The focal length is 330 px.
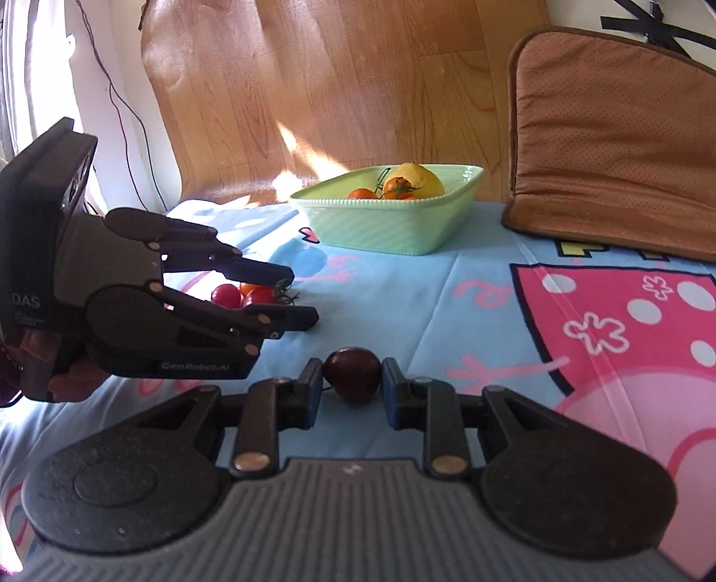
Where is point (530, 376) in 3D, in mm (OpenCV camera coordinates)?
(89, 44, 145)

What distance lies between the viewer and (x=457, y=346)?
176 mm

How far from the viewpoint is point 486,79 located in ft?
1.09

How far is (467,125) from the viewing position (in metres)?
0.38

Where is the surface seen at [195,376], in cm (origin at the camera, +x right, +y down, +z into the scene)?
(-6.9, 3.9, 13.3)

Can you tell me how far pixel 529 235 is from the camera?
277 mm

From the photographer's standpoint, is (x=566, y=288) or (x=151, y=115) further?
(x=151, y=115)

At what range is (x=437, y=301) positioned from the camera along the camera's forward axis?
8.56 inches

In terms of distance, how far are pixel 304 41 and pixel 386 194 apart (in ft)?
1.01

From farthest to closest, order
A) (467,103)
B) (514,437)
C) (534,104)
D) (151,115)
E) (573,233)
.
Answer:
(151,115)
(467,103)
(534,104)
(573,233)
(514,437)

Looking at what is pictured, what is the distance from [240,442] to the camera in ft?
0.21

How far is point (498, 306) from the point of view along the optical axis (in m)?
0.20

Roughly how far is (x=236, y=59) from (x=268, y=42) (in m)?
0.08

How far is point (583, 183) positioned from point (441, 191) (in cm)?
19.8

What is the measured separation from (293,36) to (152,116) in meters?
0.45

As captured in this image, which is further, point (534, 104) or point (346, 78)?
point (346, 78)

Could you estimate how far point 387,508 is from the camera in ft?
0.15

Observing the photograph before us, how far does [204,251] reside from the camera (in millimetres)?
198

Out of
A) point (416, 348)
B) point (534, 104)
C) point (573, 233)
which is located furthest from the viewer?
point (534, 104)

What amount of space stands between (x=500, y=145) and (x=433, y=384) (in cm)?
39.5

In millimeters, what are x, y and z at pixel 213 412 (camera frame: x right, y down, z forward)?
(-36, 32, 77)

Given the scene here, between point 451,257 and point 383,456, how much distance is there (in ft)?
0.59

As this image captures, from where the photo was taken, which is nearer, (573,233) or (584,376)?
(584,376)
